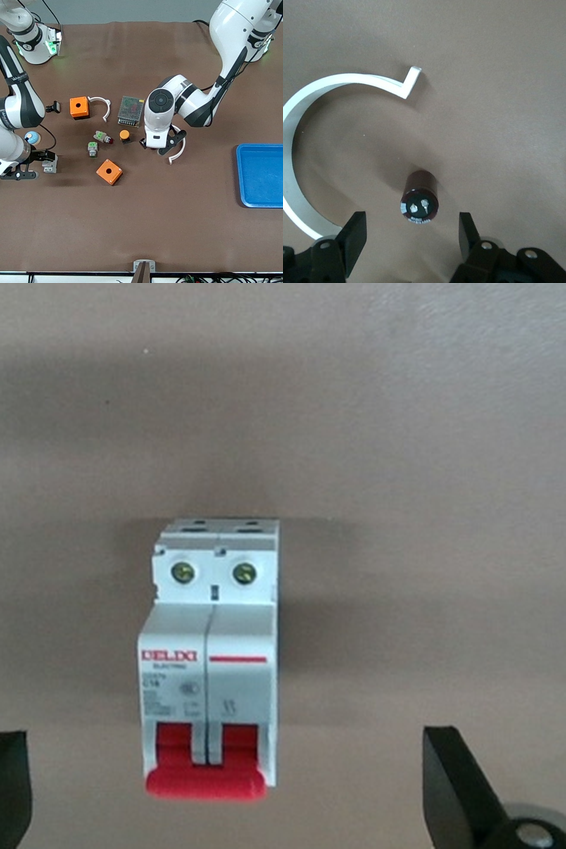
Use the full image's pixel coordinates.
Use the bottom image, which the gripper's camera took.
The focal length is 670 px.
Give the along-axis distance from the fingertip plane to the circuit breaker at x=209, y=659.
17 millimeters.

